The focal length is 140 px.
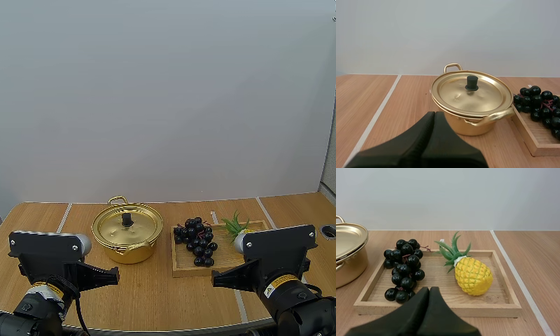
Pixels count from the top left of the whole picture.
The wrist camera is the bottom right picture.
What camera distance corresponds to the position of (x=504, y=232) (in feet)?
1.578

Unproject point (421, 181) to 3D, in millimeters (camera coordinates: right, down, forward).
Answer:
(-73, -196, 398)

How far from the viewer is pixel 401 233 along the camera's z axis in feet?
1.531

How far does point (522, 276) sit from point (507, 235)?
0.609 ft

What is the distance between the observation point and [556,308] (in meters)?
0.246

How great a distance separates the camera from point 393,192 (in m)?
0.415

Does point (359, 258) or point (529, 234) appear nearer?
point (359, 258)

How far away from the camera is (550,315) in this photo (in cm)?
23.6

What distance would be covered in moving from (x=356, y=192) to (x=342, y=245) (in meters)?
0.221

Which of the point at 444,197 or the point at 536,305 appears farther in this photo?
the point at 444,197

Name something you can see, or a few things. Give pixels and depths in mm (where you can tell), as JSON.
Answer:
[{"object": "pineapple", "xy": [473, 276], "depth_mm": 225}, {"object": "wooden tray", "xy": [442, 292]}]

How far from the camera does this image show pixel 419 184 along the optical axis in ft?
1.325

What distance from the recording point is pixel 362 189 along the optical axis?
0.411 m

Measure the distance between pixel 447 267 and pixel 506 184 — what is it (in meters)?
0.291

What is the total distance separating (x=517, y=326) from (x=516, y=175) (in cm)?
37.5

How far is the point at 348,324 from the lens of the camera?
22.0 cm

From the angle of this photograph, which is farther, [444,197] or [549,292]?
[444,197]

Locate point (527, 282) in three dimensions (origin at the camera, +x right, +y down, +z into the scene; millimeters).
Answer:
(163, 63, 295)
